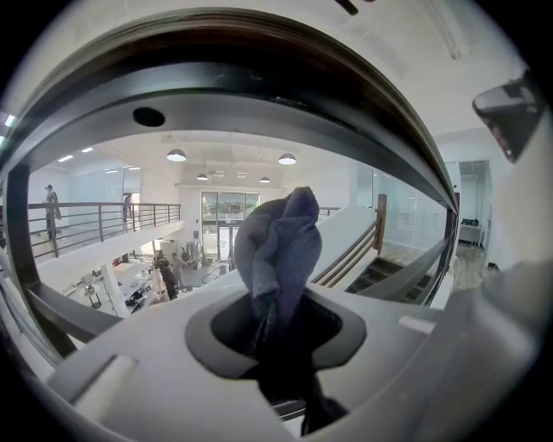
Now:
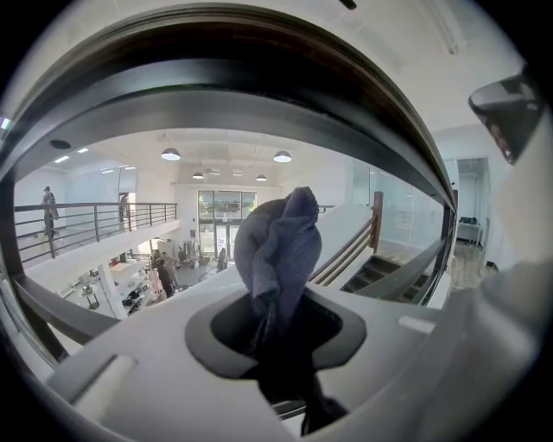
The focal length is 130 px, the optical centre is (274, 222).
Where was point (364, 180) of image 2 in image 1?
[367, 183]
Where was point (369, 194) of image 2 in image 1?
[372, 196]
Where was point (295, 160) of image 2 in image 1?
[299, 162]
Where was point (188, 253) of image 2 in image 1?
[191, 254]
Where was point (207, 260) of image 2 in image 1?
[210, 261]
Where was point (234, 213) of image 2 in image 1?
[237, 215]
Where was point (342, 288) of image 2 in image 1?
[347, 289]
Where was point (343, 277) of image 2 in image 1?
[348, 278]
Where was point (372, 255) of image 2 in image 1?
[376, 257]
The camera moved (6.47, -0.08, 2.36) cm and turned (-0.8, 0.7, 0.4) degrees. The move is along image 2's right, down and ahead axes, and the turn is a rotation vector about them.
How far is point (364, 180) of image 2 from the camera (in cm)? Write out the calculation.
Same point in image 1: (367, 183)
Lens distortion: too large to triangulate
Depth ≈ 273.5 cm
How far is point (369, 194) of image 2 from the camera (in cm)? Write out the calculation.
Same point in image 1: (372, 196)
Lens distortion: too large to triangulate
Depth ≈ 279.3 cm
